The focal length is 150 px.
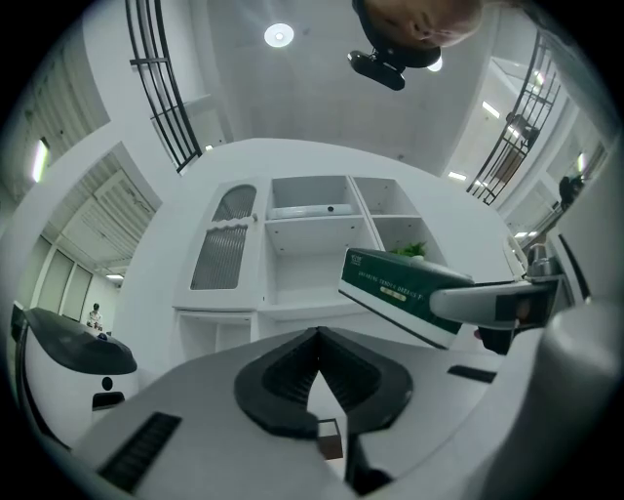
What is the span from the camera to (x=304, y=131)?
9.651 feet

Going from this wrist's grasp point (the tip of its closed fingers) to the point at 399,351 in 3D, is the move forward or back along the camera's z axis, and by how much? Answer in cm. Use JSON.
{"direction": "back", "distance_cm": 4.9}

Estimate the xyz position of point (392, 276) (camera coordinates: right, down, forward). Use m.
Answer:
(0.090, 0.029, 0.159)

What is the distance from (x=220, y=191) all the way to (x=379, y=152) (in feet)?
12.41

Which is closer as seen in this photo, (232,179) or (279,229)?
(279,229)

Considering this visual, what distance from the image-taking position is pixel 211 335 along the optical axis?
466 millimetres

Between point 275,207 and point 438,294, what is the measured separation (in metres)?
0.76

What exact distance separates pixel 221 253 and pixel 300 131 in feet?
12.51

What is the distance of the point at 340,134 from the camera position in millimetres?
2952

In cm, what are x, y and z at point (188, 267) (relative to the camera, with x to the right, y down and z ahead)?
(-43.5, 5.1, 41.5)

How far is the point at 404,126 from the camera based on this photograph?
2.25 meters

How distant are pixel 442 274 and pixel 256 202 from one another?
0.63 meters

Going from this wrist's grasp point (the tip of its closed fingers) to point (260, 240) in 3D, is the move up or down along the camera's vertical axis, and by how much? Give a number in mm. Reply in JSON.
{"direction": "up", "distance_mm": 92}

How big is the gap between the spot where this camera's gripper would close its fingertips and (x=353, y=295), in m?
0.10

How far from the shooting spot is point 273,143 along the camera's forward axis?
169.4 cm

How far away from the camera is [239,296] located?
1.217ft

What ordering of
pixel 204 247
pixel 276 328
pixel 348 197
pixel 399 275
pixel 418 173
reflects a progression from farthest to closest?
1. pixel 418 173
2. pixel 348 197
3. pixel 276 328
4. pixel 204 247
5. pixel 399 275

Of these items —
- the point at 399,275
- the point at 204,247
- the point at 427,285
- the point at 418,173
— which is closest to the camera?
the point at 427,285

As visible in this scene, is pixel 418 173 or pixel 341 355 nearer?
pixel 341 355

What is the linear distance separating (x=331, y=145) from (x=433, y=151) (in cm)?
276.5

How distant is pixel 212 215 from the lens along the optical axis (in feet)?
1.77

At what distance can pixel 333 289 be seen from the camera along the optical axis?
638mm

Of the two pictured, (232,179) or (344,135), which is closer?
(232,179)

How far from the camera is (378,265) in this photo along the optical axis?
17.3cm

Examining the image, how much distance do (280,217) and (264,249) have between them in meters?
0.14

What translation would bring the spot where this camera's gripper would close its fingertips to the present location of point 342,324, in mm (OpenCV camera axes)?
(105, 241, 448)

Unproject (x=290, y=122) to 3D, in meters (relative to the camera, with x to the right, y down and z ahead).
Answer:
(-0.575, -3.012, 2.738)
